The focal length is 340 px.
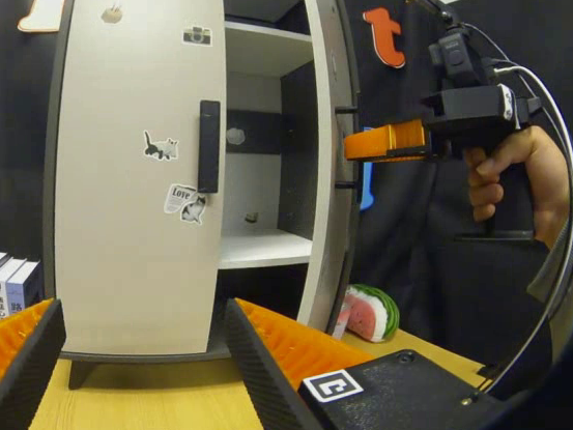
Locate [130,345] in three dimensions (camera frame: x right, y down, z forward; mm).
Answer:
(-231, 259, 475)

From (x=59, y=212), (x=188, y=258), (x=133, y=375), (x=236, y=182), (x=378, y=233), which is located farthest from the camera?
(x=378, y=233)

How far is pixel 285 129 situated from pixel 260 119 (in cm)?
6.9

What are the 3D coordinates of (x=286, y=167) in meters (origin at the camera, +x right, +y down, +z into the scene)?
(0.001, -0.133, 0.834)

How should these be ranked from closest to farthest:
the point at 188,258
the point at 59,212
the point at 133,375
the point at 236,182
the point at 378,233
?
the point at 59,212, the point at 188,258, the point at 133,375, the point at 236,182, the point at 378,233

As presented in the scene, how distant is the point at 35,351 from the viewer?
0.284ft

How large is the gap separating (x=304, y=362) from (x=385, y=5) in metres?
1.282

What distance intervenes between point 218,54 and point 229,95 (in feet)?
1.056

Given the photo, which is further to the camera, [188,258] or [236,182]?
[236,182]

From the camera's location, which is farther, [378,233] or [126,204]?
[378,233]

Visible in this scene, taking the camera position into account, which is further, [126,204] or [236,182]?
[236,182]

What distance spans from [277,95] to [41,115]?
63.4 cm

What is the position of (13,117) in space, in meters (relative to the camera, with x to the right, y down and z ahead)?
(-0.691, -0.277, 0.604)

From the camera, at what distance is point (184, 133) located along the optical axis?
17.21 inches

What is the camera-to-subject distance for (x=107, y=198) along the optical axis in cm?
40.4

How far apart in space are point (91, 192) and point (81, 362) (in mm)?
431

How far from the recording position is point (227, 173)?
0.799m

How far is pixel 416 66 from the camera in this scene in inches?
39.79

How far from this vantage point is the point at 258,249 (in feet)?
2.113

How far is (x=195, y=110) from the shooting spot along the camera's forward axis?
438mm

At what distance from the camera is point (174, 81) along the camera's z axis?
41.6cm

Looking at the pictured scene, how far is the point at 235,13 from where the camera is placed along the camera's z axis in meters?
0.686

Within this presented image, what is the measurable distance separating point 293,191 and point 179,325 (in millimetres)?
450
